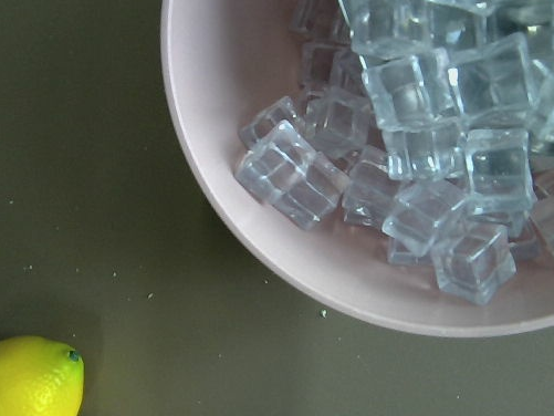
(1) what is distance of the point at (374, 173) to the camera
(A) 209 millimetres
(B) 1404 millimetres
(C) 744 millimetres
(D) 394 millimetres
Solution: A
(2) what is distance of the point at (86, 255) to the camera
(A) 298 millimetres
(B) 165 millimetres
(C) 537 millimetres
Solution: A
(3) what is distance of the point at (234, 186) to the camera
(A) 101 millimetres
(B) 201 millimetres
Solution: B
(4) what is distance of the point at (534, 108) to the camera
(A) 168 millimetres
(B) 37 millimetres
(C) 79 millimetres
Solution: A
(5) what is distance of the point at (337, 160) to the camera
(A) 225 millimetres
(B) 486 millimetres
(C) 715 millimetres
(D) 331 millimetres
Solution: A
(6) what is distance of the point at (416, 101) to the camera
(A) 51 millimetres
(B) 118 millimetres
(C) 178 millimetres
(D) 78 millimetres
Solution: C
